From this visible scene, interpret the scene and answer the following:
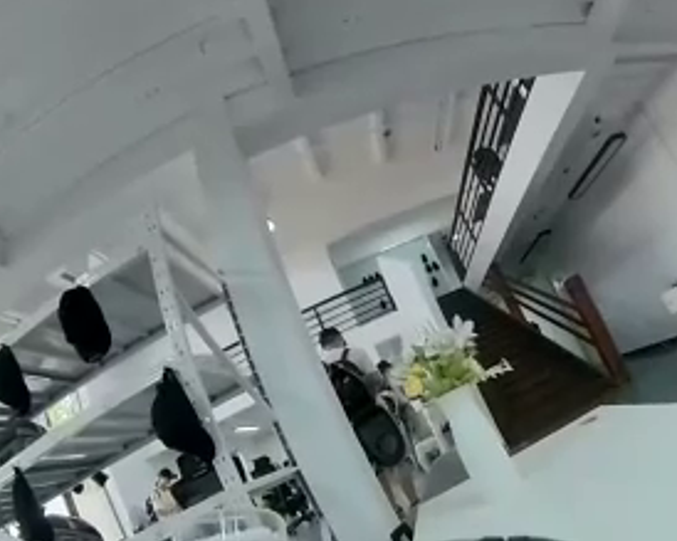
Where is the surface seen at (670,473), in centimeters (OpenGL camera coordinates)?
(38.6, -23.9, -28.0)

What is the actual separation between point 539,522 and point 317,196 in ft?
21.182

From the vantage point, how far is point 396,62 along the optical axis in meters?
2.165

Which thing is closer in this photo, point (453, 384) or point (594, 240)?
point (453, 384)

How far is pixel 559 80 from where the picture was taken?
100.51 inches

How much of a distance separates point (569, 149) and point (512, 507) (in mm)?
4117

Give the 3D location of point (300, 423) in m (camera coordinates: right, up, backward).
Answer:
(-0.176, -0.578, -1.446)

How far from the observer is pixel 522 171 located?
143.52 inches

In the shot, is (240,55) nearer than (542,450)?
No

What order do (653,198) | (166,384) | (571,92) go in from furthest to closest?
1. (653,198)
2. (571,92)
3. (166,384)

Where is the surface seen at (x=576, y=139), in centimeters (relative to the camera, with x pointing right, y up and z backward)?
(231.5, 151.8, -339.0)

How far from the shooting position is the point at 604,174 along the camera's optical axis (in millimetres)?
3759

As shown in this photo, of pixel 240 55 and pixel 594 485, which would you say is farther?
pixel 240 55

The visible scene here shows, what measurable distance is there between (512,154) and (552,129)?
2.833ft

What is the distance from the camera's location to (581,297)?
3170 mm

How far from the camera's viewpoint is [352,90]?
2162mm

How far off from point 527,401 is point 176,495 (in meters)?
3.259

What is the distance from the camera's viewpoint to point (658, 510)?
23.3 centimetres

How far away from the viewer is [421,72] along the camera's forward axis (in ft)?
7.079

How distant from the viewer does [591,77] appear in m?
2.286

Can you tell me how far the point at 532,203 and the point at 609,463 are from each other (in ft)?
14.261

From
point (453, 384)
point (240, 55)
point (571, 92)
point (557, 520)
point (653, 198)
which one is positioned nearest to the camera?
point (557, 520)

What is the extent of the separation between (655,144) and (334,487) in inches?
160.56
